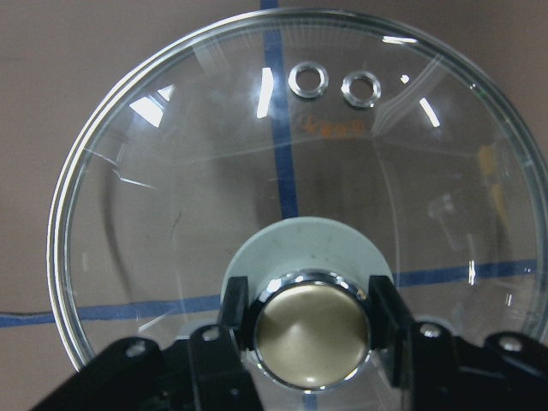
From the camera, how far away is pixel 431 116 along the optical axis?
21.8 cm

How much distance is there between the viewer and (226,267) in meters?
0.244

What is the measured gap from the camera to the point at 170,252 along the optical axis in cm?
24.1

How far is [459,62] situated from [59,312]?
208 mm

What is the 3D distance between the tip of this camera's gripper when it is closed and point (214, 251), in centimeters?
9.7

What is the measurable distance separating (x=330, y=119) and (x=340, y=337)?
0.129 m

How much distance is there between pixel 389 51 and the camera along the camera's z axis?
0.668ft

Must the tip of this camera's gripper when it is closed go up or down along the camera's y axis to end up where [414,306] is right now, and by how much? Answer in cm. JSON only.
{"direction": "down", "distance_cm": 2.6}

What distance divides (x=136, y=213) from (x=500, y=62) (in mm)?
224

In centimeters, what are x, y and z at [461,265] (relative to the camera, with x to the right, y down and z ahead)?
(11.0, 3.7, 24.5)

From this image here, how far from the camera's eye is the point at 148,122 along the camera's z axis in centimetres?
21.5

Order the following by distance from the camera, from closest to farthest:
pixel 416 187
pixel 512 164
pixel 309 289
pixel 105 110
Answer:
pixel 309 289
pixel 105 110
pixel 512 164
pixel 416 187

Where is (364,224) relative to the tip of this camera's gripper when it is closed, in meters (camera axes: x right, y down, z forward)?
(0.038, -0.026, 0.081)

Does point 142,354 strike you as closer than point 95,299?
Yes

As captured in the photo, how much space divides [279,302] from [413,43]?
0.123 m

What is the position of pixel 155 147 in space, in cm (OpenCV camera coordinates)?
(-7.0, -3.1, 22.3)

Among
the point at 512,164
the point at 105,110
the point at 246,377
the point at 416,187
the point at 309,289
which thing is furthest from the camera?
the point at 416,187

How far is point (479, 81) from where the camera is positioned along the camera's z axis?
168 millimetres

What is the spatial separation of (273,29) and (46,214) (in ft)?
0.551

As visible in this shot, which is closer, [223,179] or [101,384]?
[101,384]

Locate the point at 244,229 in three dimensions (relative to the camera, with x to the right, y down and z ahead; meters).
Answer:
(-0.022, 0.015, 0.239)

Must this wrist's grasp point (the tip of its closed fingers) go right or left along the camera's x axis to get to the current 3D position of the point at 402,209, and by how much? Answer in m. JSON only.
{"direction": "right", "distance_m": 0.060}

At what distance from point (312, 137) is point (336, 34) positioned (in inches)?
2.16

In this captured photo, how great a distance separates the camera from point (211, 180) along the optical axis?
9.12 inches

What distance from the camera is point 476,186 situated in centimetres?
23.1

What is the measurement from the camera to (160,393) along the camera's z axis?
100mm
